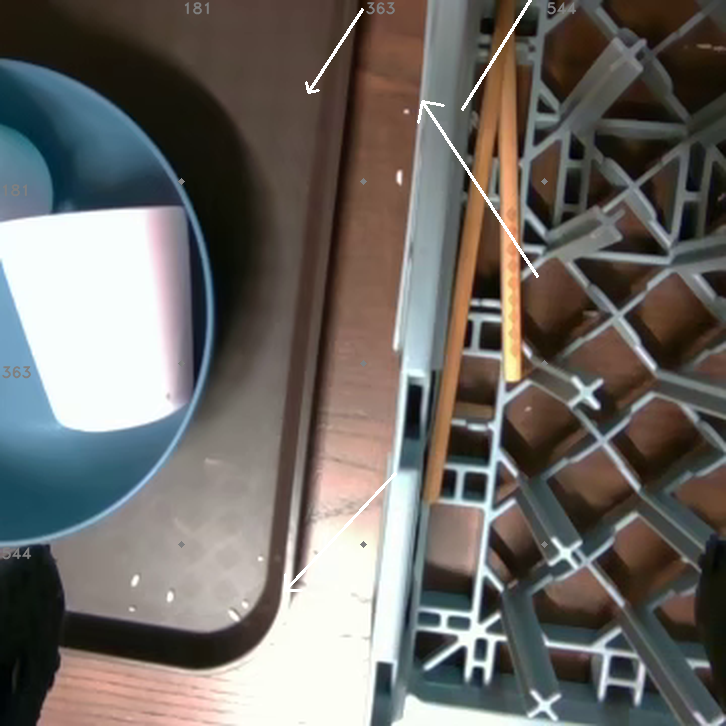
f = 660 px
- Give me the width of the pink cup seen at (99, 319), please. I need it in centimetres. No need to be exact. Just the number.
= 7
